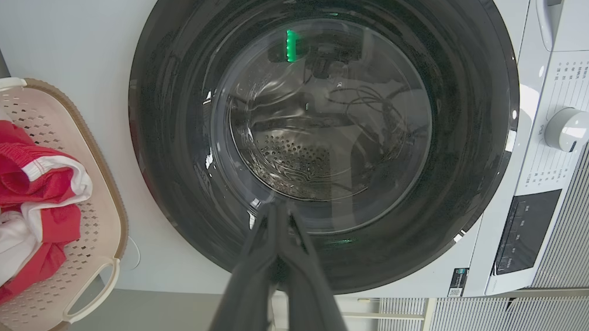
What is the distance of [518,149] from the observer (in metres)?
0.343

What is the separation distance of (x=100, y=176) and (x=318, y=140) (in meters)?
0.322

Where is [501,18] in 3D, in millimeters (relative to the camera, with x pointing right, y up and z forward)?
(194, 138, 262)

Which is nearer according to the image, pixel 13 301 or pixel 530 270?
pixel 13 301

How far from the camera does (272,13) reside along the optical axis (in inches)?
11.65

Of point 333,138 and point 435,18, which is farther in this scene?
point 333,138

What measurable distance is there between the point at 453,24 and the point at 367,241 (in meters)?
0.278

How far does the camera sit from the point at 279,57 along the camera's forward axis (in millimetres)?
339

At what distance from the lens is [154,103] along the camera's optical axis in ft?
1.065

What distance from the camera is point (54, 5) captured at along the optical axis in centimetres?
31.4

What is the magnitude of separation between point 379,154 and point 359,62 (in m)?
0.121

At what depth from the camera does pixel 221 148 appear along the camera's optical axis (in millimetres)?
396

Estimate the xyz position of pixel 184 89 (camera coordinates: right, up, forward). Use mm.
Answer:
(-126, 87, 321)

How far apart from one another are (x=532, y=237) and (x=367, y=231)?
0.241m

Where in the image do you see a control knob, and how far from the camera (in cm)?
(568, 129), 32.2 cm

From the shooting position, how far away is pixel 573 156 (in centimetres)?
34.8

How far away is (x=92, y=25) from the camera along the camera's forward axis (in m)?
0.320
